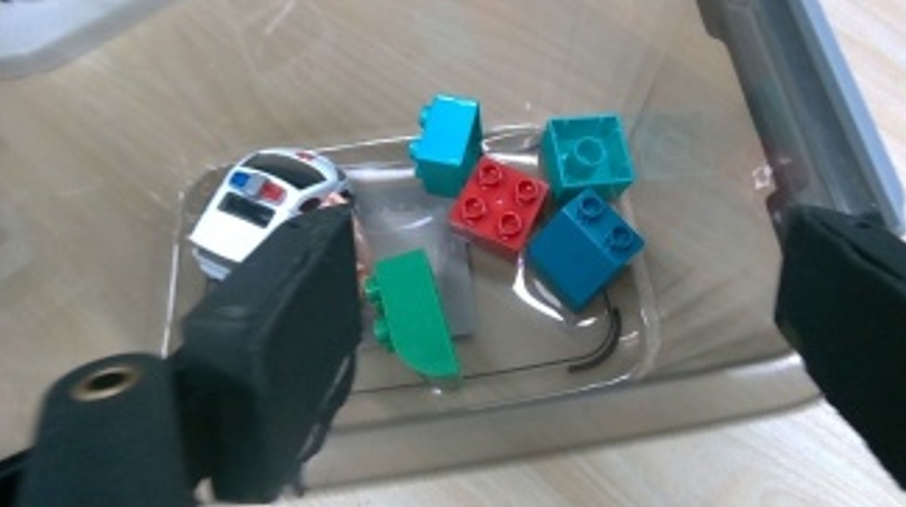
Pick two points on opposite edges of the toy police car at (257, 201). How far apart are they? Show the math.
Real size ≈ 6.1 cm
Endpoints: (192, 246), (323, 156)
Size in pixels = sqrt((323 - 192)^2 + (246 - 156)^2) = 159 px
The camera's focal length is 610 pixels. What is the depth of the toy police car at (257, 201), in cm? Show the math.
Depth = focal length * real size / size in pixels = 610 * 6.1 / 159 = 23.4 cm
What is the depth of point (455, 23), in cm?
23.4
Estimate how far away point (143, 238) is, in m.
0.263
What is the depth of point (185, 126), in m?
0.275
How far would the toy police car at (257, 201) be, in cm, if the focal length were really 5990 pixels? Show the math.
Depth = focal length * real size / size in pixels = 5990 * 6.1 / 159 = 229.8 cm
